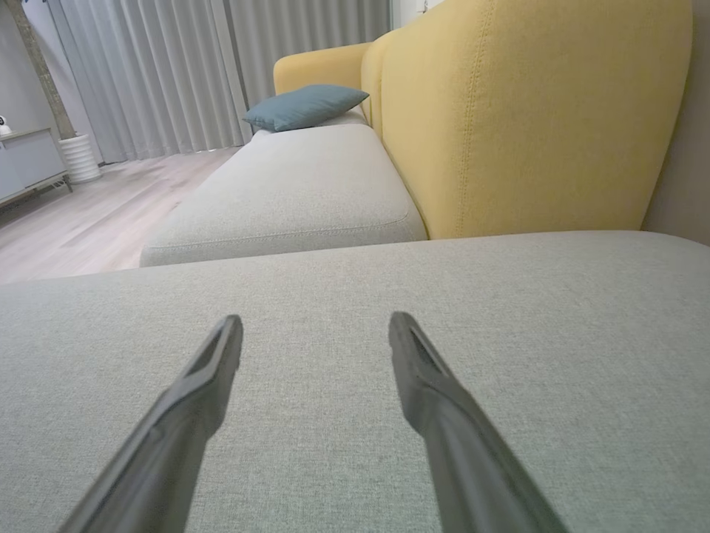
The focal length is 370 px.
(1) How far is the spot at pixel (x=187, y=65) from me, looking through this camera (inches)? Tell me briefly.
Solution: The camera is 133.3in from the spot at pixel (x=187, y=65).
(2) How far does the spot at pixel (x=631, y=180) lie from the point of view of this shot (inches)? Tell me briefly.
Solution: I'd estimate 22.6in.
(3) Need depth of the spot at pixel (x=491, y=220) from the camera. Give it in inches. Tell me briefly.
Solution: It's about 23.5in away.
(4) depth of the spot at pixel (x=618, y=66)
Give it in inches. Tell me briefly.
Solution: Maybe 19.7in.
